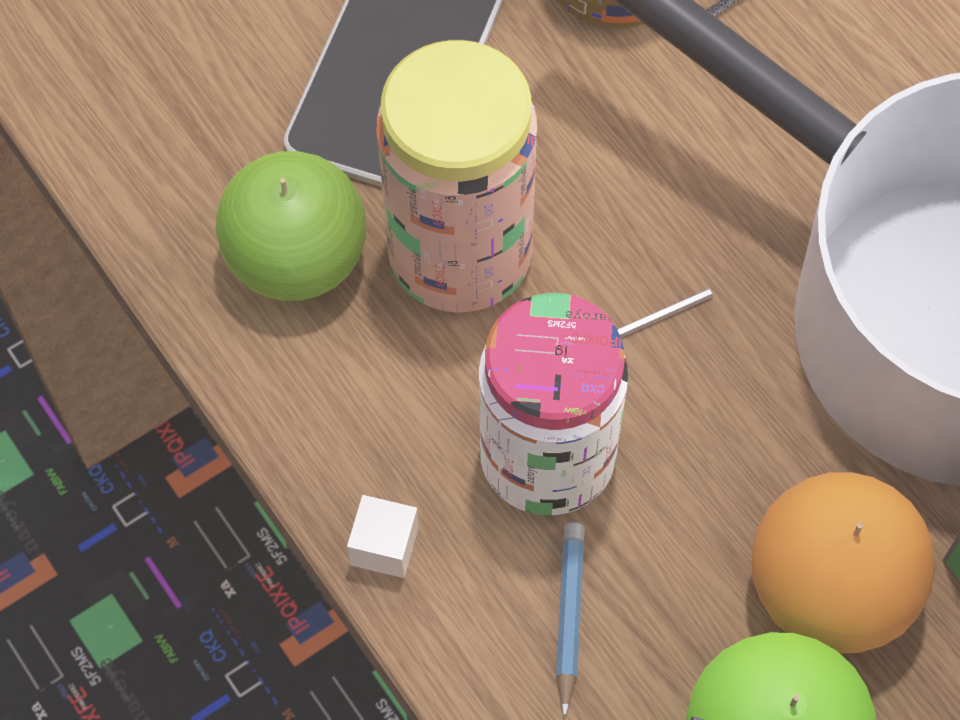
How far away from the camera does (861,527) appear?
33.17 inches

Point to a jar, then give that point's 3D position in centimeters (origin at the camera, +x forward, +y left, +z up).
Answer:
(551,403), at (83.4, -3.0, -1.8)

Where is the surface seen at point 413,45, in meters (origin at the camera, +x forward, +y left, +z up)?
(1.034, 0.034, 0.161)

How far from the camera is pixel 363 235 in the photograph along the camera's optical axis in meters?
0.96

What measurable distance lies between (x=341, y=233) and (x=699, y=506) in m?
0.21

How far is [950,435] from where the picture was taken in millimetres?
889

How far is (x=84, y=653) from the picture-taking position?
1.81 m

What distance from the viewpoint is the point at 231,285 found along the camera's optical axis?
985 mm

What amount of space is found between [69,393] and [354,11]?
0.79 m

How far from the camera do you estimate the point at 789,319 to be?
38.43 inches

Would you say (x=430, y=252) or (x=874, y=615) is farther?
(x=430, y=252)

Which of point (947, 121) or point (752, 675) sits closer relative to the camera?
point (752, 675)

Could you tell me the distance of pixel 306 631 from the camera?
1814 mm

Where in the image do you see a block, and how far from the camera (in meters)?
(383, 536), 0.903 meters

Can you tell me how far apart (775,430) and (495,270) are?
15.2cm

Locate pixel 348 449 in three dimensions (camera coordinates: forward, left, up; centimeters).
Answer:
(94.8, 6.2, -4.2)

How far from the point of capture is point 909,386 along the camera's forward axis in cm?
86.8

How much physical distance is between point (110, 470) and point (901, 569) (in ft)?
3.79

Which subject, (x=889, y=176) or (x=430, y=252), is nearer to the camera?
(x=430, y=252)
